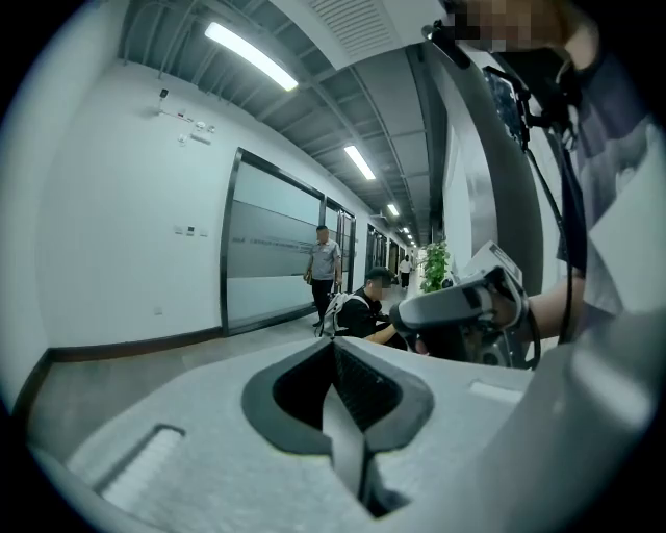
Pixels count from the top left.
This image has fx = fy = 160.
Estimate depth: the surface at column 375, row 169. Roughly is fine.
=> about 3.1 meters
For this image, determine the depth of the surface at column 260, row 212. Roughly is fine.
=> about 2.2 meters
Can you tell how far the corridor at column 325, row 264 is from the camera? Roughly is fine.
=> about 2.3 meters
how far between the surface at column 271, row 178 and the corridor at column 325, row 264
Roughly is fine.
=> about 1.7 meters
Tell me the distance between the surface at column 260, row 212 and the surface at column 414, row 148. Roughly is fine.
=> about 2.7 meters
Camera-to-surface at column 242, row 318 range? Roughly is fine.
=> about 2.0 meters
